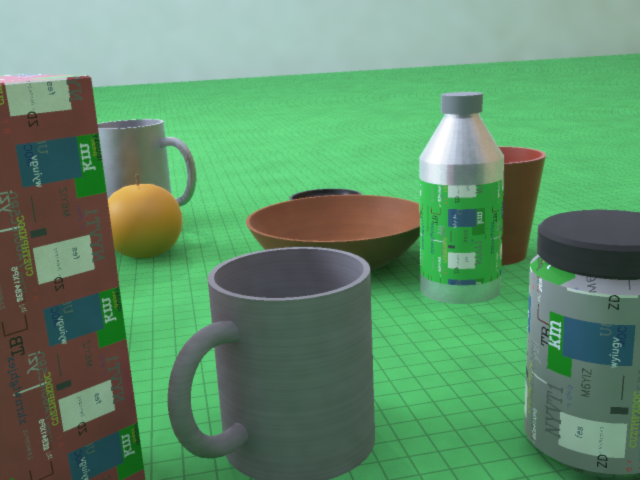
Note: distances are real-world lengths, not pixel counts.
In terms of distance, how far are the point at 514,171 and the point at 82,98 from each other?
397mm

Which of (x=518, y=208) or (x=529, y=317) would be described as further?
(x=518, y=208)

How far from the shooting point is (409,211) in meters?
0.66

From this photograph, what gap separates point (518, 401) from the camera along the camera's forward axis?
0.39 meters

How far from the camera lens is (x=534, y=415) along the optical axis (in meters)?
0.34

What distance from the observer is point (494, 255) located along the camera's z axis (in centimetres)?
53.1

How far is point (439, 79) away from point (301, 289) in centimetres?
247.1

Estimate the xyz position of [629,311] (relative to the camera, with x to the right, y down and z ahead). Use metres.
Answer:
(0.128, 0.030, 0.295)

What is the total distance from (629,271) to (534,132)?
109.3 cm

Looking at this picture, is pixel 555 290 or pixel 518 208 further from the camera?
pixel 518 208

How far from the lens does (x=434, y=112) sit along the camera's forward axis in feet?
5.60

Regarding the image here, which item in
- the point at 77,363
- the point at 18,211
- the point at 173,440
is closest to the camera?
the point at 18,211

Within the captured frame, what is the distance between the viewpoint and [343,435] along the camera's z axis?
33.1 centimetres

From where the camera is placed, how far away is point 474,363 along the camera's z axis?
0.44 m

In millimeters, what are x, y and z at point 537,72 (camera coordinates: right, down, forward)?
(865, -666, 2834)

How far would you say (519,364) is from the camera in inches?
17.15

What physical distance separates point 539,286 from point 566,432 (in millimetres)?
67

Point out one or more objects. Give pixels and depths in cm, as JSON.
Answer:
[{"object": "bottle", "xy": [461, 206], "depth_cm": 51.2}]
